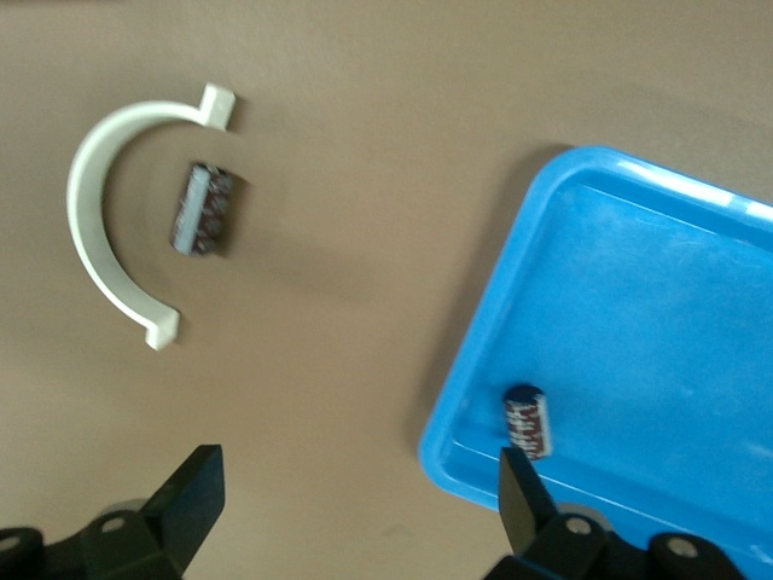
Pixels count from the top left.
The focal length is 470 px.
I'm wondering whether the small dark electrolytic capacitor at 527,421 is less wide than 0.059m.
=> Yes
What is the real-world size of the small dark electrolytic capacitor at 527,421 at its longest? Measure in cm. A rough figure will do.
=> Best guess, 5cm.
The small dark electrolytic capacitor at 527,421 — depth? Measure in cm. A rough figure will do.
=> About 32cm.
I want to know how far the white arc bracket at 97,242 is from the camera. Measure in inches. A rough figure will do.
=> 14in or so.
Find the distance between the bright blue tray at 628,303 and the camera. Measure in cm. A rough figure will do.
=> The camera is 32cm from the bright blue tray at 628,303.
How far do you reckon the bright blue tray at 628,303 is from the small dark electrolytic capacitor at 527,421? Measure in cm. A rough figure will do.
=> Somewhere around 11cm.
